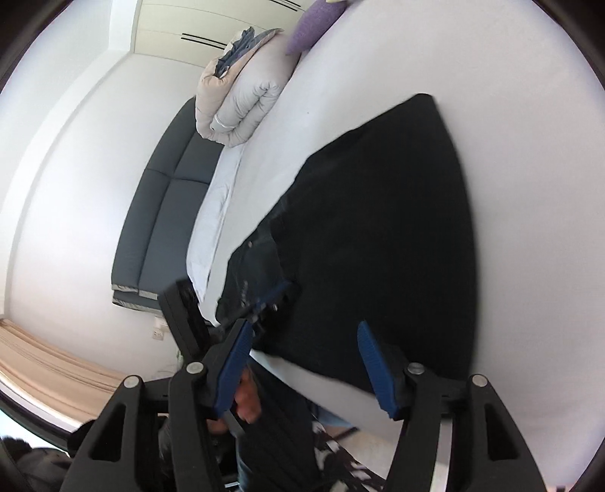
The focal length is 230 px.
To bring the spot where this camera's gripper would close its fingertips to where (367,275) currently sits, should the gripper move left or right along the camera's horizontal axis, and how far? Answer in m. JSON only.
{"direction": "right", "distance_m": 0.049}

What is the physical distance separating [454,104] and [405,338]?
0.624 ft

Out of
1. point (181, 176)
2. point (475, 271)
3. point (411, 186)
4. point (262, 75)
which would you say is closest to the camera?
point (475, 271)

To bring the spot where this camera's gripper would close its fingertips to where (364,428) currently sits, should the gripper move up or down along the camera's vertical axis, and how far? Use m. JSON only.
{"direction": "down", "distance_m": 0.095}

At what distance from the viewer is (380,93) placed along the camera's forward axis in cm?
22.9

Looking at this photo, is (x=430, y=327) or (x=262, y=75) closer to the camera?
(x=430, y=327)

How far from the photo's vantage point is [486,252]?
0.10 metres

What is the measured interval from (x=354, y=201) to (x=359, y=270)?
2.47 inches

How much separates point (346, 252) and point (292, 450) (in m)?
0.30

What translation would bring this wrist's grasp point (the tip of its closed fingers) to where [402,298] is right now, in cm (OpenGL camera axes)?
(6.5, 1.2, -1.2)

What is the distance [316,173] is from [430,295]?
0.20 meters

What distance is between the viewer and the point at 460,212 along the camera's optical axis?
4.34 inches

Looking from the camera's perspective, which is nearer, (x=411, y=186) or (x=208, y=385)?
(x=208, y=385)

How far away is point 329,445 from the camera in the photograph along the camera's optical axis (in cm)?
28.3

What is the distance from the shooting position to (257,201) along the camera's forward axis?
1.946 feet

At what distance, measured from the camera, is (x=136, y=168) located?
140.5 cm

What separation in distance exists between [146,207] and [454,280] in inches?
70.75

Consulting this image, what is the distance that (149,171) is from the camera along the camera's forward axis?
1.40 metres

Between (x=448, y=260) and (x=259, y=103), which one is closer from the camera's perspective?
(x=448, y=260)

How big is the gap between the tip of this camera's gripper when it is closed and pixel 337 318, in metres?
0.07

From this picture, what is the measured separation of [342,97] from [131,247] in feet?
5.24

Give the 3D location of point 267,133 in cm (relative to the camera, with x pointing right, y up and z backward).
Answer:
(-13.5, 49.7, -79.0)

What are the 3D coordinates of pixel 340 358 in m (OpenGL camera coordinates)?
(0.031, -0.081, -0.178)

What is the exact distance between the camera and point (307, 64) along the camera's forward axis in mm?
652

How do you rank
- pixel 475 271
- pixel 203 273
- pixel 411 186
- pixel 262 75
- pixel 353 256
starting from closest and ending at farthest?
1. pixel 475 271
2. pixel 411 186
3. pixel 353 256
4. pixel 262 75
5. pixel 203 273

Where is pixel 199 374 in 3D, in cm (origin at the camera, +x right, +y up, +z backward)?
(-3.8, -4.1, -7.2)

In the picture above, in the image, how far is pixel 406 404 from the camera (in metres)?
0.06
